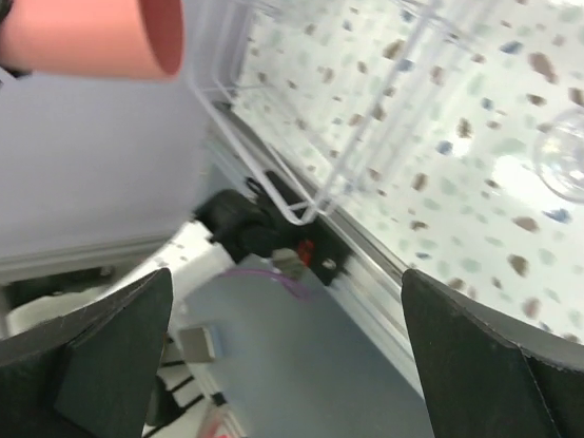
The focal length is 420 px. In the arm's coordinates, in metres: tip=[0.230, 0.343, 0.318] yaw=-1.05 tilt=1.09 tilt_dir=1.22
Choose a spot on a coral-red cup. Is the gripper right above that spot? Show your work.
Coral-red cup: at (81, 22)
Going straight down, the gripper lands at: (575, 220)
Error right in the image ≈ -0.101 m
Error up in the image ≈ 0.107 m
Image right, in the arm's axes = (cos(yaw), sin(yaw)) = (cos(-1.05), sin(-1.05)) = (0.498, -0.867)
Image up, in the arm's axes = (-sin(yaw), cos(yaw)) = (0.867, 0.498)
Move = error right × image right + error up × image up = -0.101 × (0.498, -0.867) + 0.107 × (0.867, 0.498) = (0.042, 0.141) m
Target = tip + move = (0.230, 0.343) + (0.042, 0.141) = (0.272, 0.484) m
Distance to move = √(0.042² + 0.141²) = 0.147 m
Lined up (within 0.02 m)? 0.147 ≥ 0.02, so no
